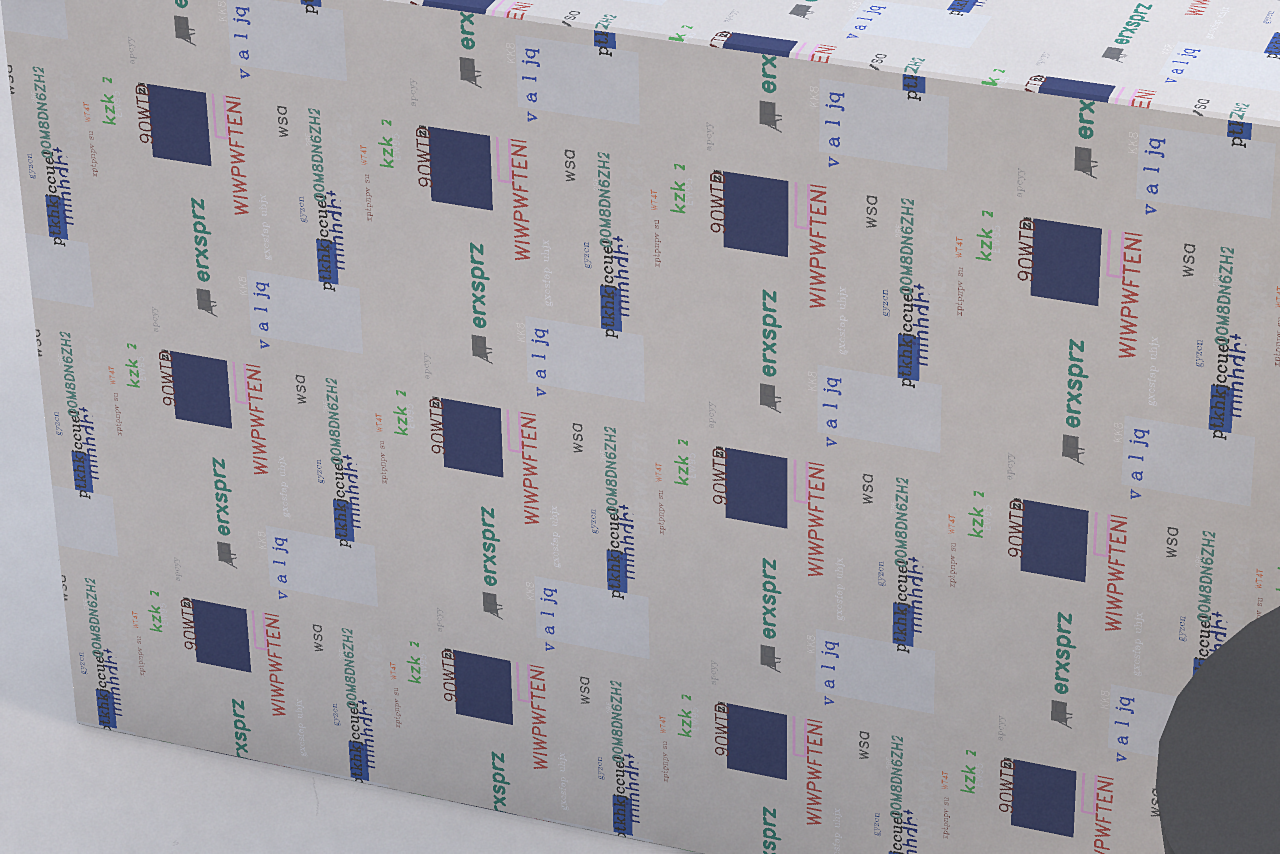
(1) Range to the point at (610, 800)?
Solution: ~33 inches.
(2) Need depth of the point at (1143, 568) from the camera.
Solution: ~30 inches.
(3) From the point at (774, 210), how far is the point at (1143, 568)?
Solution: ~4 inches.
(4) Is the point at (774, 210) in excess of 20 inches from the lens? Answer yes or no.
Solution: Yes.
(5) Tell me the distance between the camera and the point at (131, 594).
Solution: ~33 inches.
(6) distance from camera to the point at (336, 358)?
Solution: ~31 inches.
(7) What is the depth value of the point at (981, 551)?
Solution: ~30 inches.
